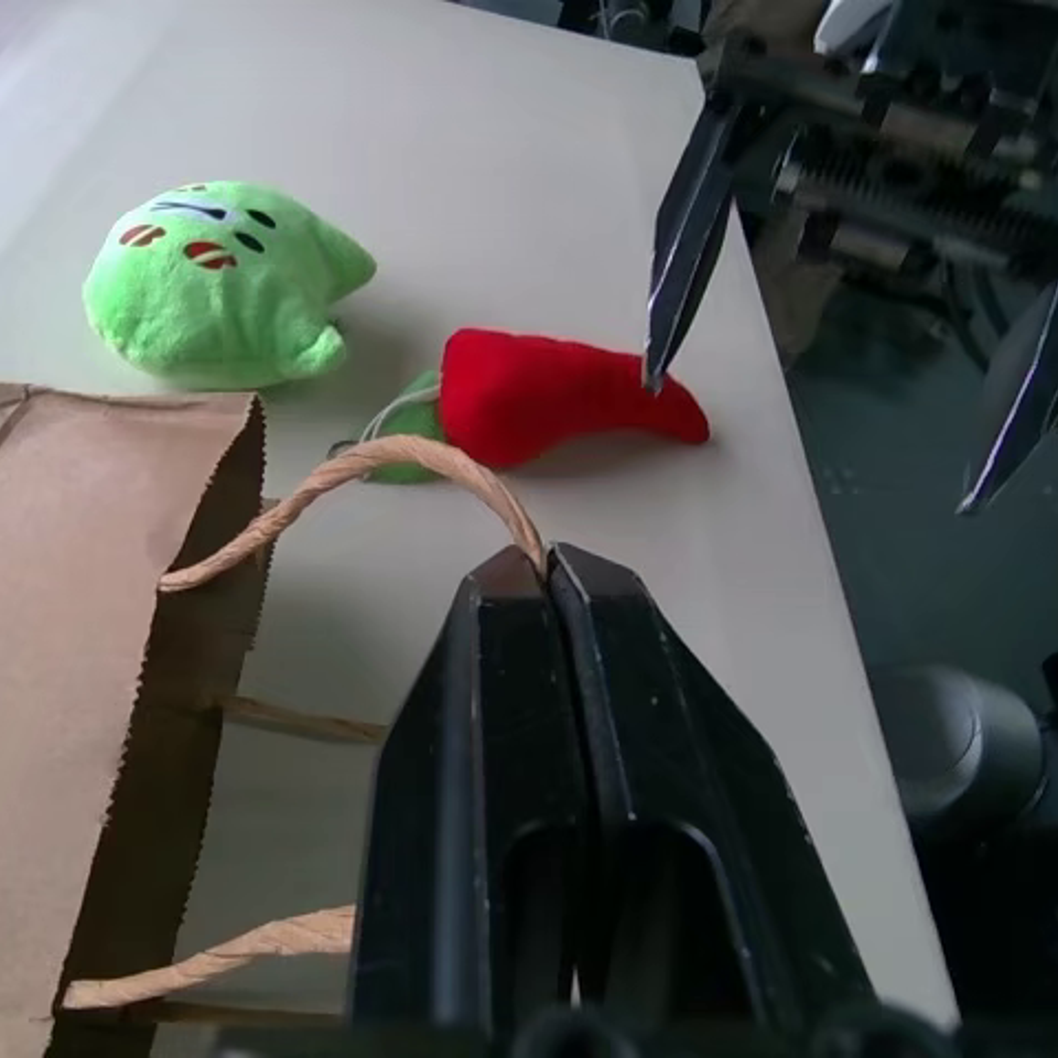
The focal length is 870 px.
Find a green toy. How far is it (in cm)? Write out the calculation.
Position in the image: (212, 287)
Edge pixels: (105, 244), (332, 324)
Apparent span = √((332 − 105)² + (324 − 244)²) = 241 px
Physical span ≈ 7.1 cm
Depth = focal length × physical span ÷ apparent span = 870 × 7.1 ÷ 241 = 25.6 cm
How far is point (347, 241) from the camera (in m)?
0.290
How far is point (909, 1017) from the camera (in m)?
0.053
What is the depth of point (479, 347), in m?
0.278
